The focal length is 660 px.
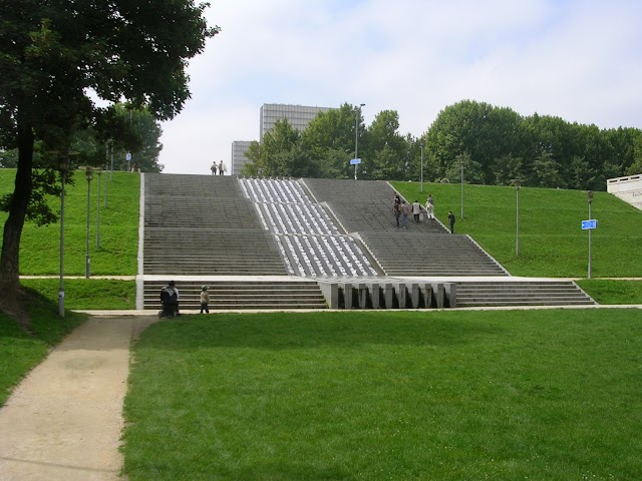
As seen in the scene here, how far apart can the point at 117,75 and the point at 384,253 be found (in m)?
20.0

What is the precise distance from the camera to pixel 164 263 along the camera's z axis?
29984mm

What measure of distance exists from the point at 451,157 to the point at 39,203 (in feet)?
208

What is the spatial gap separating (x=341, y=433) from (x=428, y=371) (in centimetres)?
393

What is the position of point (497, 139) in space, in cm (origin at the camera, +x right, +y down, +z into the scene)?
(2109, -1208, 7912)

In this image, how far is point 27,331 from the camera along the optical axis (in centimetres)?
1570

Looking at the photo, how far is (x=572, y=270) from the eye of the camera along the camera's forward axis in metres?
33.8

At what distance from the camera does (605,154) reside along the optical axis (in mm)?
79188

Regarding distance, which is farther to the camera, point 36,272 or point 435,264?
point 435,264

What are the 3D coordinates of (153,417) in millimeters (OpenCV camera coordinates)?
(-2222, 2356, 8789)

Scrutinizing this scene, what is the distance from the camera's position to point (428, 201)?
1657 inches

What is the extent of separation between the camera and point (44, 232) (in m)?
32.2

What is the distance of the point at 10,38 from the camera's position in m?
16.4

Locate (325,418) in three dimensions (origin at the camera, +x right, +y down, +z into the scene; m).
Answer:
(0.06, 2.30, 8.54)

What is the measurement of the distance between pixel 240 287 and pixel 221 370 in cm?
1393

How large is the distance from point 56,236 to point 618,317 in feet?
81.7

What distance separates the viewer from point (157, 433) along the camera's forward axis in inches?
317

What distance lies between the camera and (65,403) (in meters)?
9.91

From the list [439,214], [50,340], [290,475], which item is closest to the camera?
[290,475]

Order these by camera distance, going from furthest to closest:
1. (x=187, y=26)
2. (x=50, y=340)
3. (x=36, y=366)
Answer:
1. (x=187, y=26)
2. (x=50, y=340)
3. (x=36, y=366)

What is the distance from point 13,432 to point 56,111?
10.8m

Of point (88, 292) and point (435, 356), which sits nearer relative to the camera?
point (435, 356)
